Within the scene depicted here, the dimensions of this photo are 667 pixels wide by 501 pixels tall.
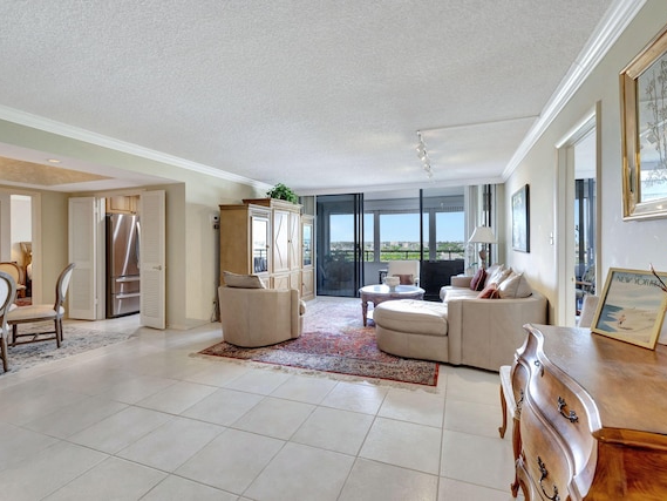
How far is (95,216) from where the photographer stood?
5495 millimetres

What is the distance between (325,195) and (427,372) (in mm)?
5070

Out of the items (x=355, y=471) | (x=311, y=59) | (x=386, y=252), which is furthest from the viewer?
(x=386, y=252)

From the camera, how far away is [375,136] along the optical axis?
3634mm

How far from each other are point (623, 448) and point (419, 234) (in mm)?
6487

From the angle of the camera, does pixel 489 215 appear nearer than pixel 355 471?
No

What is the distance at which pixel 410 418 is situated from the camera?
2308 millimetres

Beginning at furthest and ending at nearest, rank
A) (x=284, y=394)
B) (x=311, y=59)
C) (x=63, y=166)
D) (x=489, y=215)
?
(x=489, y=215)
(x=63, y=166)
(x=284, y=394)
(x=311, y=59)

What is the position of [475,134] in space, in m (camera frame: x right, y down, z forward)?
(1.57, -1.28, 3.53)

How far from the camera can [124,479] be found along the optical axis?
1778 mm

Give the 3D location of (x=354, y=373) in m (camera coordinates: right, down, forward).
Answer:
(0.21, 1.18, 3.09)

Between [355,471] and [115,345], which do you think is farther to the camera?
[115,345]

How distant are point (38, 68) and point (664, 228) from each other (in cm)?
373

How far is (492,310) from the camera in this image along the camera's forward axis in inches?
121

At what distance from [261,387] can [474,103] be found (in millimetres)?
3081

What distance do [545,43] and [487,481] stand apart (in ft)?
8.28

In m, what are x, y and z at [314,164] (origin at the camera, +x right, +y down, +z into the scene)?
(-0.28, -1.30, 4.95)

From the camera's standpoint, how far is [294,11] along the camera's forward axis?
1.67 m

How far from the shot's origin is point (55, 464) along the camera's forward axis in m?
1.92

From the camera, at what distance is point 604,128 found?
6.09ft

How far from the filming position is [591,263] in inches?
207

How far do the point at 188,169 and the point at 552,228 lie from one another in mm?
4705
